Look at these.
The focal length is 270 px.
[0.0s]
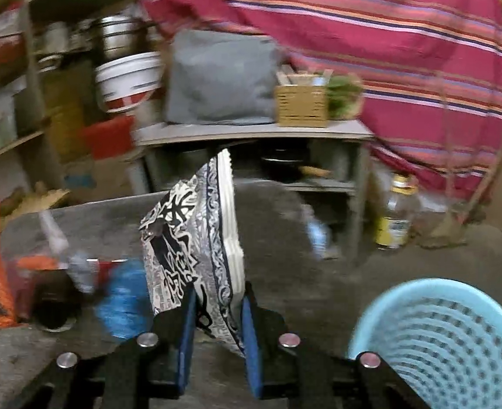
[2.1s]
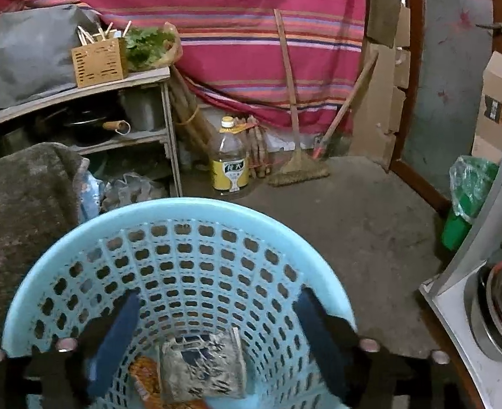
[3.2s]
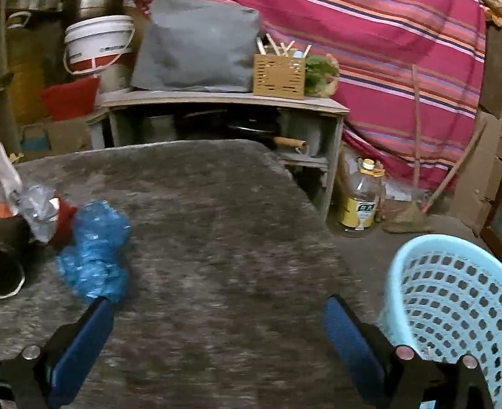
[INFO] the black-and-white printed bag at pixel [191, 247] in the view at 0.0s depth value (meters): 0.117
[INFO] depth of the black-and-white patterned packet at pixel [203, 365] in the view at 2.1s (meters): 0.286
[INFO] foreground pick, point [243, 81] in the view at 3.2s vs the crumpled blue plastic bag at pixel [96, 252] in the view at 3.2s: crumpled blue plastic bag at pixel [96, 252] in the view at 3.2s
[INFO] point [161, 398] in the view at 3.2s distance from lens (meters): 0.121
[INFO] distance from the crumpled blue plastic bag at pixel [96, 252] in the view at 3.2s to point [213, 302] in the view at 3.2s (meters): 0.097
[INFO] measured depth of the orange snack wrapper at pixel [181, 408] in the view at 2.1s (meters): 0.244
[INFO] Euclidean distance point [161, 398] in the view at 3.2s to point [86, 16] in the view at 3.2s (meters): 1.181
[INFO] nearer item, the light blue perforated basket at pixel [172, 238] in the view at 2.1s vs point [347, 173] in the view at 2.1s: light blue perforated basket at pixel [172, 238] in the view at 2.1s
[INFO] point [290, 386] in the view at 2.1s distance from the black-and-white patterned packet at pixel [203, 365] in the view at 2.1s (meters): 0.134
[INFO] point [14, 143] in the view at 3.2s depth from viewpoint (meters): 0.634
